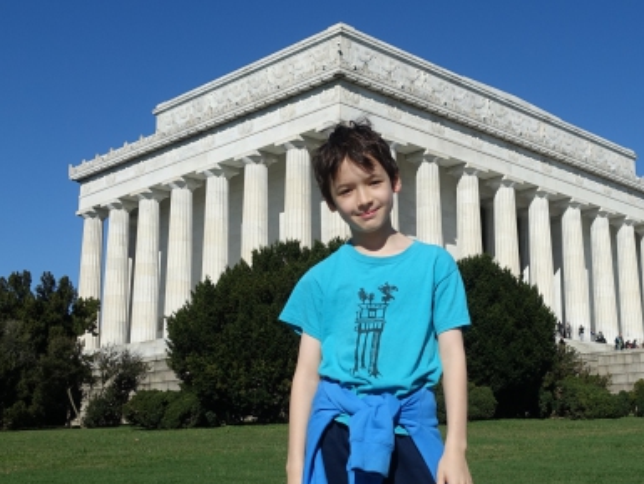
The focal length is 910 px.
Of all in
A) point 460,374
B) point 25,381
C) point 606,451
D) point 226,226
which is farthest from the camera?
point 226,226

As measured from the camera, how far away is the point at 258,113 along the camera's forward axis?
51.4 meters

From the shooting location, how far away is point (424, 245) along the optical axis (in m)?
3.99

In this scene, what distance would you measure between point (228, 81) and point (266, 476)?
44.0 meters

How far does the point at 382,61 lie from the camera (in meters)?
52.1

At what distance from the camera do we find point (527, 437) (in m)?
23.6

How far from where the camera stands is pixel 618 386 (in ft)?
143

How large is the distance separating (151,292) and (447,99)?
70.3 ft

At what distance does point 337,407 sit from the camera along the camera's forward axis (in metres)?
3.74

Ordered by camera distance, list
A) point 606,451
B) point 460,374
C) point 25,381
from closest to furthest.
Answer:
point 460,374 → point 606,451 → point 25,381

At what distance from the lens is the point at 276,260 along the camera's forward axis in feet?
122

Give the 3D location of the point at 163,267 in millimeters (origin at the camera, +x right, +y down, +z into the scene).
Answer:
(-10679, 1703, 63193)

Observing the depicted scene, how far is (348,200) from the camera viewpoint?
13.3 ft

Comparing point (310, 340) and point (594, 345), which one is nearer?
point (310, 340)

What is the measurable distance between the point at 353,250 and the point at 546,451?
16.6 meters

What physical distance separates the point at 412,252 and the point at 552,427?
25293 mm

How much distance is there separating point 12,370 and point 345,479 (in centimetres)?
3465

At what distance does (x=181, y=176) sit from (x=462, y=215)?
55.9 feet

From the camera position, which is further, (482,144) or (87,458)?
(482,144)

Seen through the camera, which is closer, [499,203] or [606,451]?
[606,451]

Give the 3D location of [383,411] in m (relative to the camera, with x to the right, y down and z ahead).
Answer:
(0.25, 0.67, 3.59)

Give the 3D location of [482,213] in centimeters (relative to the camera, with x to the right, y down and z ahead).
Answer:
(1151, -205, 6447)

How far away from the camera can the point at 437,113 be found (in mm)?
51254
